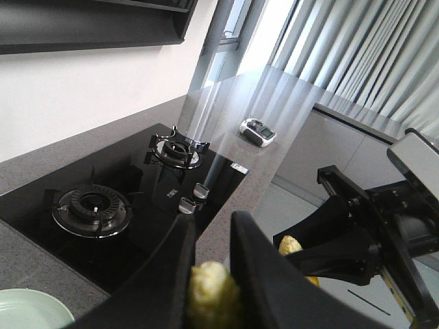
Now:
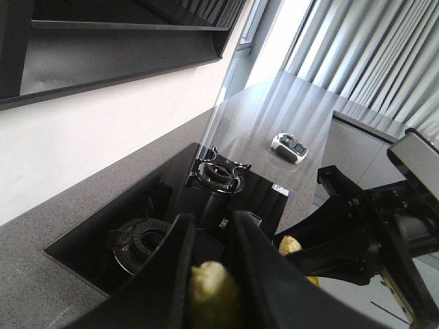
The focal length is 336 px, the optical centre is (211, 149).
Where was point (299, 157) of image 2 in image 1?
[265, 141]
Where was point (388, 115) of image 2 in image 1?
[373, 109]
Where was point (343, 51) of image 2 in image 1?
[329, 46]
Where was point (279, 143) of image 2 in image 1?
[246, 127]
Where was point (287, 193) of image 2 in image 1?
[245, 171]
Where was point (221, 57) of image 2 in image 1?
[183, 40]
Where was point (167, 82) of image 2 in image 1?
[126, 61]
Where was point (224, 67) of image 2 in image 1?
[196, 54]
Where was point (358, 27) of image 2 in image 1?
[343, 21]
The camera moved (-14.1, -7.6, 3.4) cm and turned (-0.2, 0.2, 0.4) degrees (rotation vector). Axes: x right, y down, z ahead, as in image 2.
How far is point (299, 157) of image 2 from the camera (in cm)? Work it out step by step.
Same point in image 1: (265, 141)
Lens distortion: small
Without the rotation = (265, 141) rotated by (0.2, -0.2, -0.4) degrees = (264, 139)
Shift in x = 264 - 299 = -35 px
Pixels from centre = 264 - 211 = 53 px
Depth = (focal length * move right - pixels from centre * move ahead) / shift = (336 * (-14.1) - 53 * 3.4) / (-35) = (-4737.6 - 180.2) / (-35) = -4917.8 / (-35) = 140.5 cm
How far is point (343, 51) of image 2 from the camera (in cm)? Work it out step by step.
Same point in image 1: (329, 46)
Lens distortion: small
Without the rotation = (329, 46) rotated by (0.2, -0.2, -0.4) degrees = (327, 44)
Shift in x = 327 - 343 = -16 px
Pixels from centre = 327 - 211 = 116 px
Depth = (focal length * move right - pixels from centre * move ahead) / shift = (336 * (-14.1) - 116 * 3.4) / (-16) = (-4737.6 - 394.4) / (-16) = -5132 / (-16) = 320.8 cm
